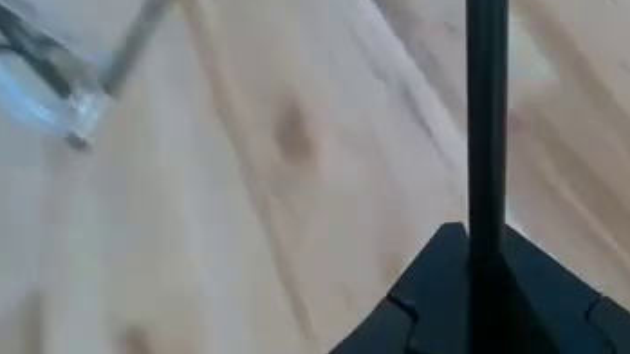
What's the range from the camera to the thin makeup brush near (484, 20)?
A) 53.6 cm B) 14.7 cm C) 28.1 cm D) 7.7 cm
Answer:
D)
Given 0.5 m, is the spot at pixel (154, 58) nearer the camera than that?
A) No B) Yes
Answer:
B)
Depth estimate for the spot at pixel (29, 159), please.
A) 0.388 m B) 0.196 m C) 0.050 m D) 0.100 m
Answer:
A)
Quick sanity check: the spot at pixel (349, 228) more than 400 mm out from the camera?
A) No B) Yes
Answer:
A)
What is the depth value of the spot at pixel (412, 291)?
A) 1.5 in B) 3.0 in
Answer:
B)
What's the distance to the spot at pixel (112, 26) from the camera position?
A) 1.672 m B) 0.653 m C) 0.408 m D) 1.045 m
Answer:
C)
